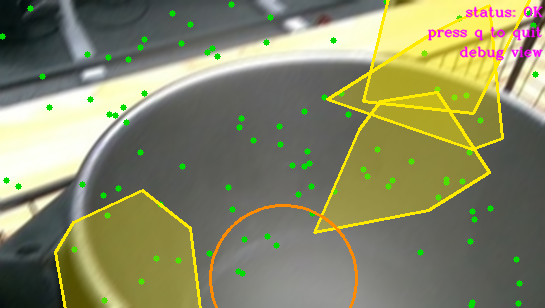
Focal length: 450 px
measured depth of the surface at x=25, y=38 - 54 inches
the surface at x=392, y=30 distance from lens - 16 inches
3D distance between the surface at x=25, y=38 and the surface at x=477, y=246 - 61 inches
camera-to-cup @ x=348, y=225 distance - 5 inches
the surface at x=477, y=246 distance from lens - 4 inches
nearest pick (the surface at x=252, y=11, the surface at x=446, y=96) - the surface at x=446, y=96
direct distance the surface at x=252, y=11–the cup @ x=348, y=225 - 70 inches
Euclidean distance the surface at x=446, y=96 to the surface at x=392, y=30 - 13 inches
